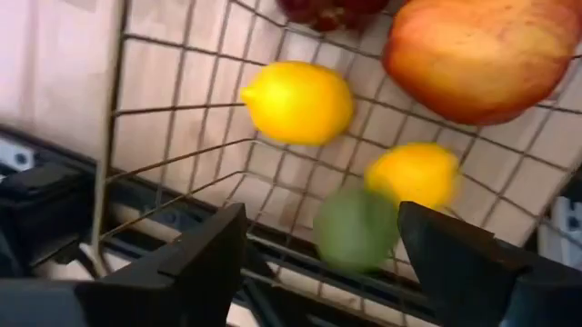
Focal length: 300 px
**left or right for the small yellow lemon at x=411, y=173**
My answer: right.

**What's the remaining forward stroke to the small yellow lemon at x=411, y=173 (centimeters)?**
Around 5.8 centimeters to go.

